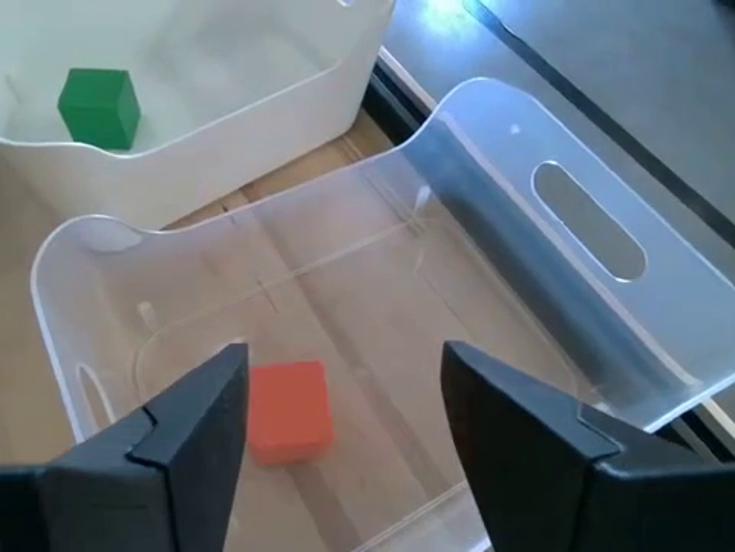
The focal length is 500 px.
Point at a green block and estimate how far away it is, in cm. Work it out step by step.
Position in the image: (98, 98)
Opposite edges: (58, 109), (138, 109)
Apparent span = 138 − 58 = 80 px
Physical span ≈ 4.2 cm
Depth = focal length × physical span ÷ apparent span = 500 × 4.2 ÷ 80 = 26.2 cm
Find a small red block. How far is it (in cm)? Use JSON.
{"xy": [288, 420], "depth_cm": 17.8}
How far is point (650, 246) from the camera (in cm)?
18.1
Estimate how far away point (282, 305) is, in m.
0.240
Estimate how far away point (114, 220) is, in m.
0.167
